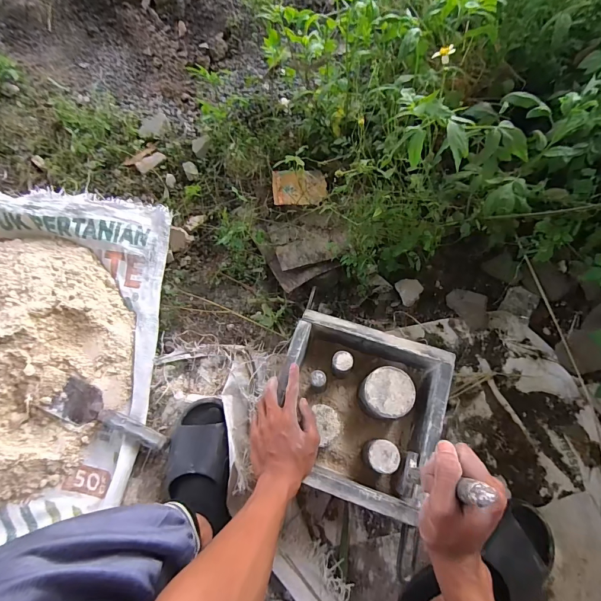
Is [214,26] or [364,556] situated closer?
[364,556]

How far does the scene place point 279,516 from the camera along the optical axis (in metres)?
0.38

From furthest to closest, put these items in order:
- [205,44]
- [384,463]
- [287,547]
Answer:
[205,44] > [287,547] > [384,463]

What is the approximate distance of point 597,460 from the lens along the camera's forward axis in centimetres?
58.0

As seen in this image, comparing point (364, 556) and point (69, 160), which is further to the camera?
point (69, 160)

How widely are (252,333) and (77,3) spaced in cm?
112.4

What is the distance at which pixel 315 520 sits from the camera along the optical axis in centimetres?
59.0

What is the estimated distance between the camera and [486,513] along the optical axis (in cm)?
29.3

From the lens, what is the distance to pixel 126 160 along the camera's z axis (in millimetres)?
827

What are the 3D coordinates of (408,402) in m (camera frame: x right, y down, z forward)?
(0.160, 0.151, 0.521)

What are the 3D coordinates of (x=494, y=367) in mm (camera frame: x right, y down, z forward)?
(358, 125, 652)

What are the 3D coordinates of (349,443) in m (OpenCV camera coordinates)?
(0.080, 0.230, 0.568)

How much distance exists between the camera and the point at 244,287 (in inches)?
28.37

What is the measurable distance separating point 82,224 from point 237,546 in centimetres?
69.5

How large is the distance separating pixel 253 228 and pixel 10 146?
2.155 feet

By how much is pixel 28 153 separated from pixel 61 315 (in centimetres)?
47.0

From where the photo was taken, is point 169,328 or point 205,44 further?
point 205,44

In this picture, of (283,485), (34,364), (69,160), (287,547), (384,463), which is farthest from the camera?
(69,160)

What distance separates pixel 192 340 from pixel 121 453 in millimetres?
221

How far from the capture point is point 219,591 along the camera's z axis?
25.3 cm

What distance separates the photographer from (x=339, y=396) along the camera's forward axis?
598 millimetres

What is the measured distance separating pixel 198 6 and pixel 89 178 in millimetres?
589

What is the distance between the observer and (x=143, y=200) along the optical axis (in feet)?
2.62
